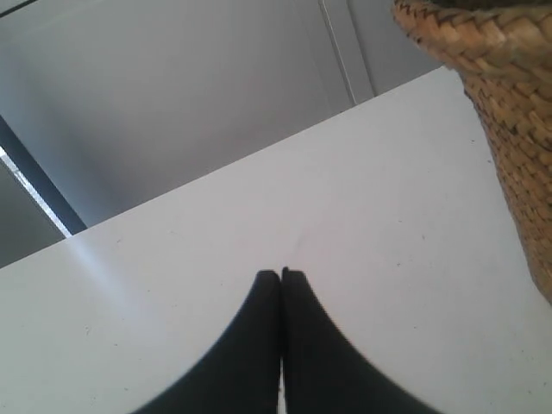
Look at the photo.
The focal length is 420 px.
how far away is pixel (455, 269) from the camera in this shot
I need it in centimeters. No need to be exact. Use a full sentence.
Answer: The z-distance from the camera to pixel (455, 269) is 35 centimeters.
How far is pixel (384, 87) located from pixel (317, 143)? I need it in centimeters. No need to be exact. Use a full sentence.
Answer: The direct distance between pixel (384, 87) and pixel (317, 143) works out to 36 centimeters.
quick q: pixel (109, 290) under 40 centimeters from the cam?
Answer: Nope
